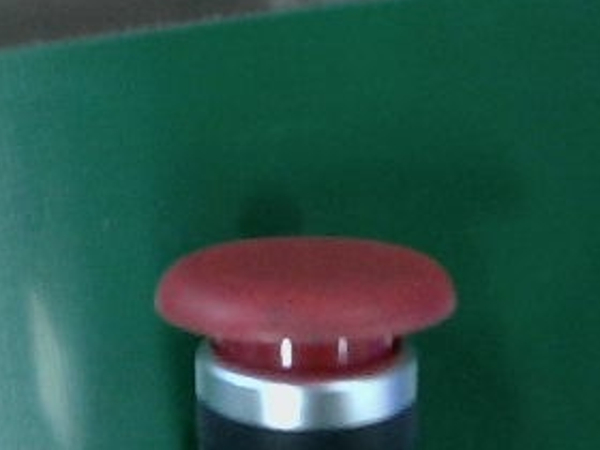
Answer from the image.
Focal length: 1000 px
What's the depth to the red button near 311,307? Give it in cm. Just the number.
13.7
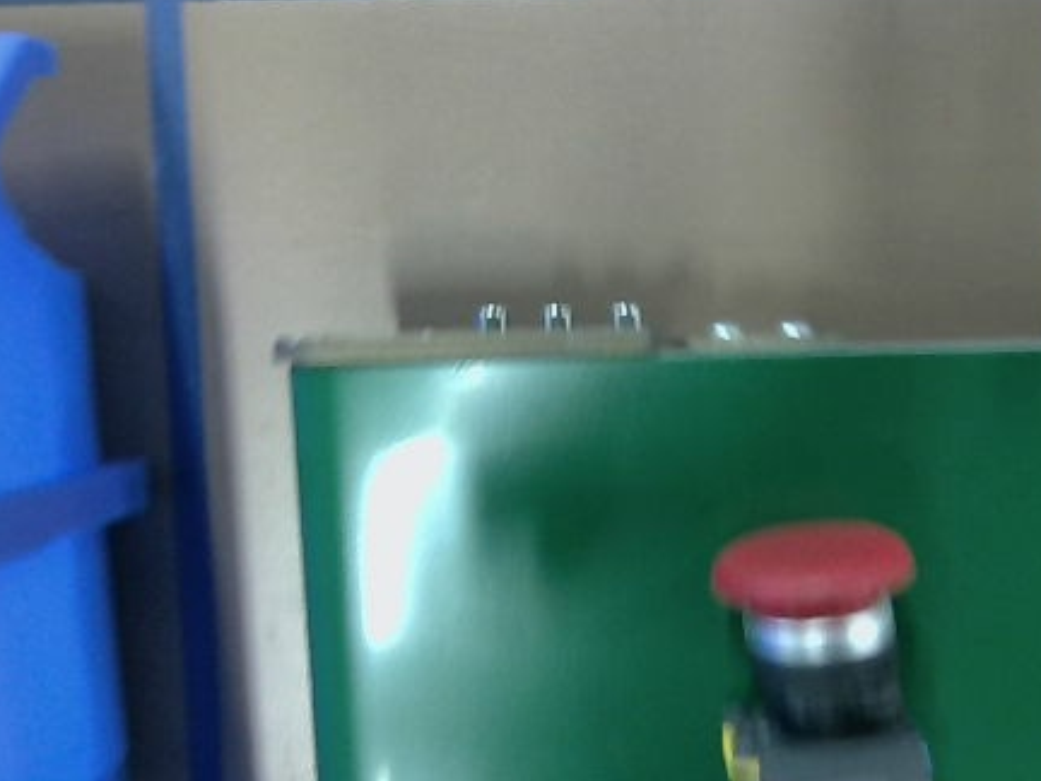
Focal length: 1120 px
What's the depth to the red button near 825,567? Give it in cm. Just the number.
23.2
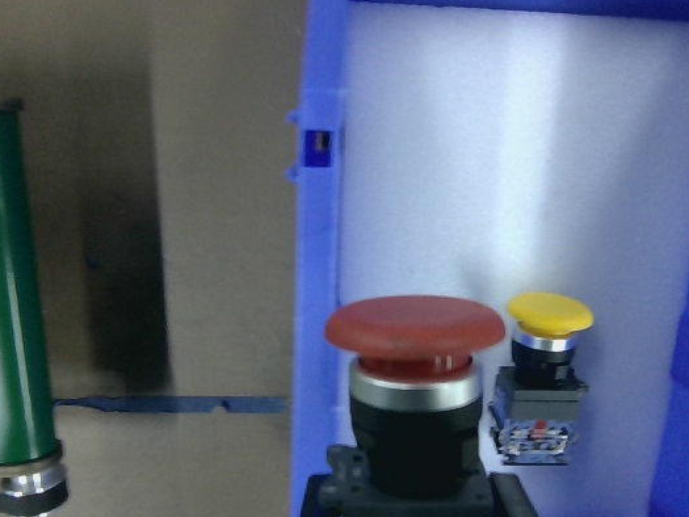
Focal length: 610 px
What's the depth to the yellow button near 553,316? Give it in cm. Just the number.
27.3
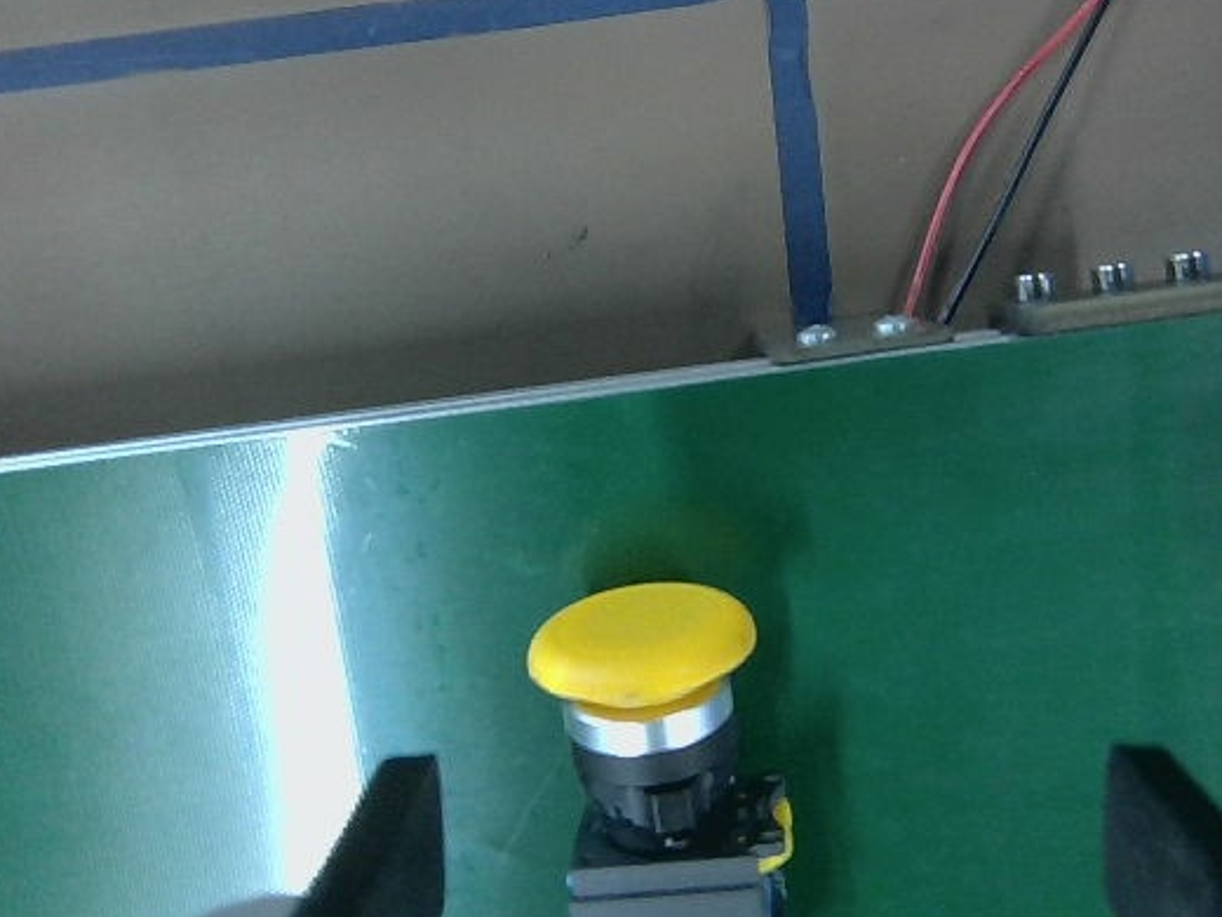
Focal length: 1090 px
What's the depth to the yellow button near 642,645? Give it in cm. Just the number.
19.3
